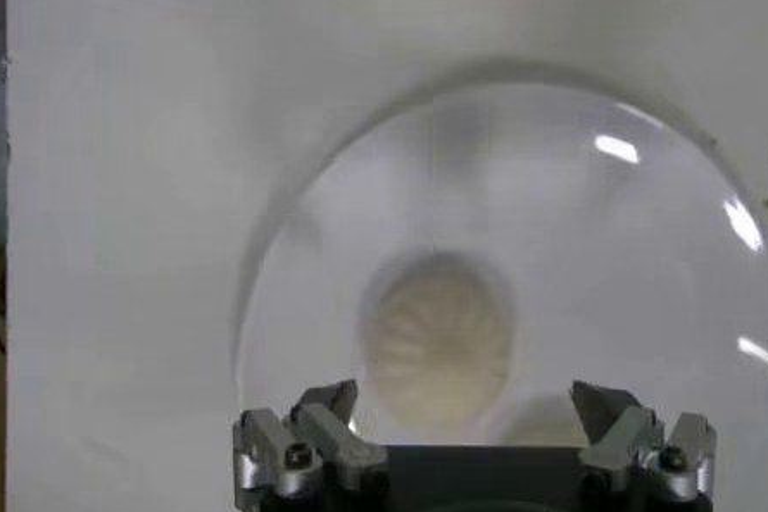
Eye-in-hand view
Does the pleated baozi measure less than 0.033 m from side to side?
[a] Yes
[b] No
[b] No
Give me the depth of the pleated baozi.
[a] 0.122 m
[b] 0.514 m
[c] 0.197 m
[d] 0.318 m
[d] 0.318 m
